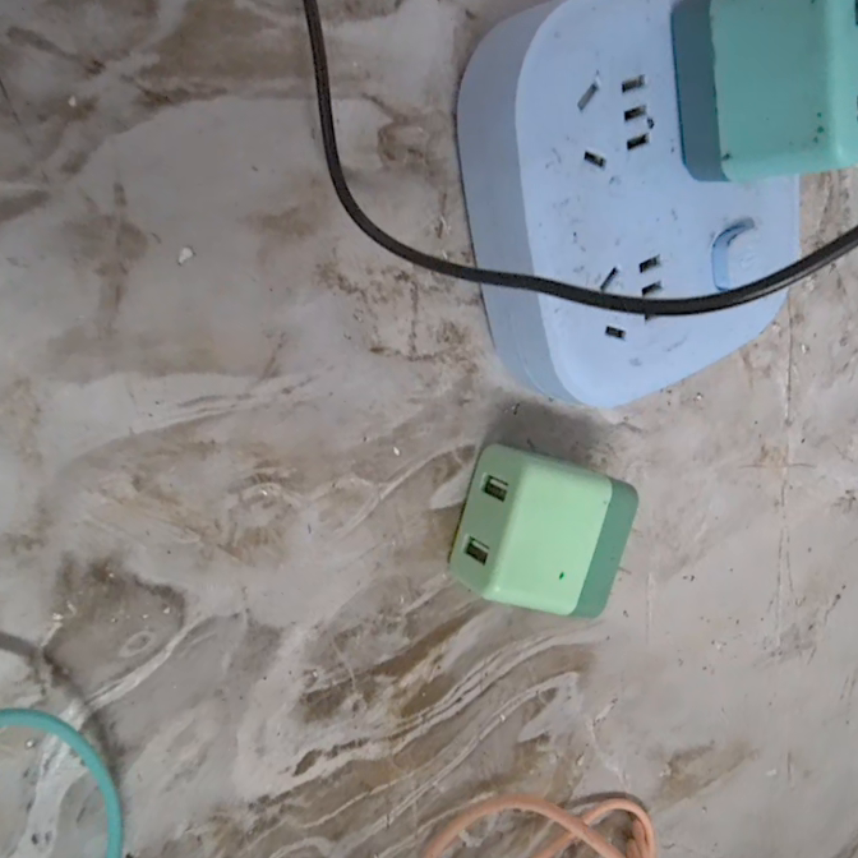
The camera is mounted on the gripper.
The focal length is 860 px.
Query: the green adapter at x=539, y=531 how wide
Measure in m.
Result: Just about 0.050 metres.
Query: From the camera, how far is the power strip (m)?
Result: Around 0.211 metres.
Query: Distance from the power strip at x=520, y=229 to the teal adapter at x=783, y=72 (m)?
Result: Roughly 0.065 metres.
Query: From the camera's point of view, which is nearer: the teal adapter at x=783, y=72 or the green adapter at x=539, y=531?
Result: That's the teal adapter.
